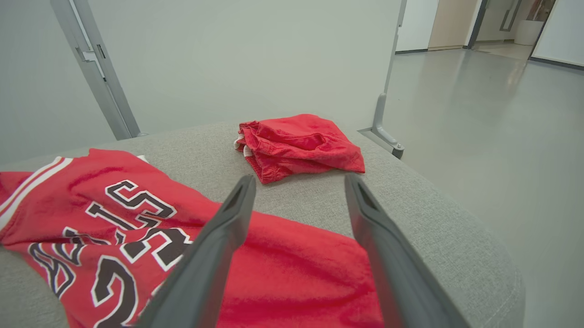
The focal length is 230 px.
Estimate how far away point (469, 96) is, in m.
1.781
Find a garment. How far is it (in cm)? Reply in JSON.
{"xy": [293, 145], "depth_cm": 29.0}
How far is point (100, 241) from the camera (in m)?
0.194
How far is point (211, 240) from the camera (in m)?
0.072
